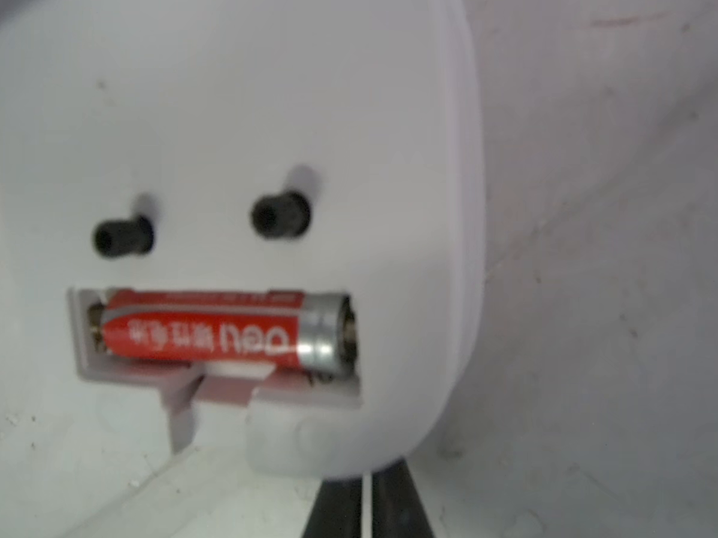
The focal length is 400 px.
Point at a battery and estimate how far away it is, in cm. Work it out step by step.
Position in the image: (291, 329)
Edges: (221, 360), (227, 292)
Size in the image = √((227 - 221)² + (360 - 292)²) = 68 px
Actual size ≈ 1.1 cm
Distance from the camera = focal length · actual size / size in the image = 400 · 1.1 / 68 = 6.5 cm
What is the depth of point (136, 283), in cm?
7.3
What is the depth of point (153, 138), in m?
0.069
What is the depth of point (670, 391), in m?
0.082
